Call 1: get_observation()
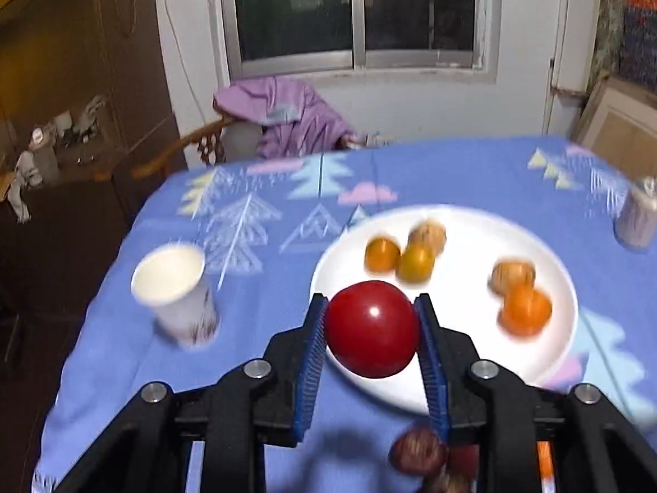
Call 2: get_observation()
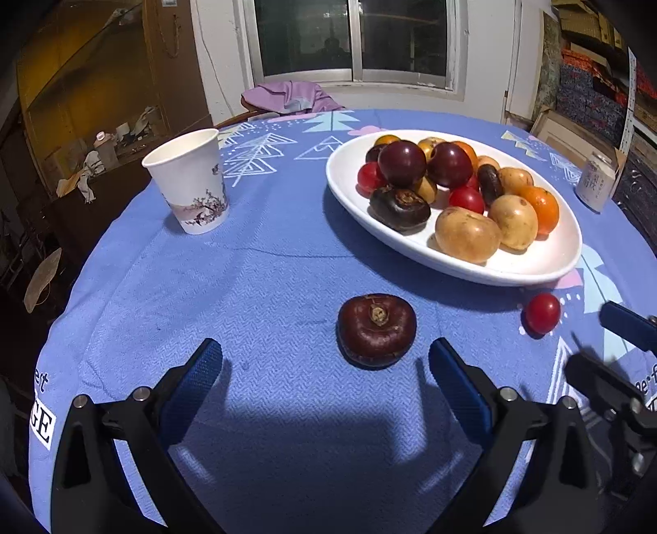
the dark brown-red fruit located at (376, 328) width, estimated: 41 mm
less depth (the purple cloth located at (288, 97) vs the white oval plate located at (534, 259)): The white oval plate
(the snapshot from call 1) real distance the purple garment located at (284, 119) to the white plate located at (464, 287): 877 mm
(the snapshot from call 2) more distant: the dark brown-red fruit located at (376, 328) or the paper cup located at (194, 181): The paper cup
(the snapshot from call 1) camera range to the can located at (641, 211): 356 mm
